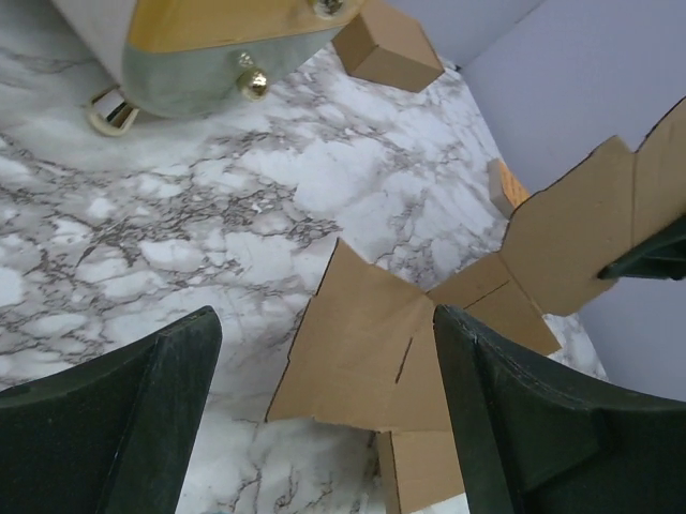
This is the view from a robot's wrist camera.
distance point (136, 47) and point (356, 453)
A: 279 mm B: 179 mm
A: 279 mm
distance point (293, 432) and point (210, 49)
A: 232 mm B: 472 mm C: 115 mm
A: 232 mm
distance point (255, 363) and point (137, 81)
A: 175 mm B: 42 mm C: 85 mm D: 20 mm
A: 175 mm
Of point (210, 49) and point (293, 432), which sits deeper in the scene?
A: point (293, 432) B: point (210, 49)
A: point (293, 432)
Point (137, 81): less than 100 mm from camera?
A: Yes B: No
B: No
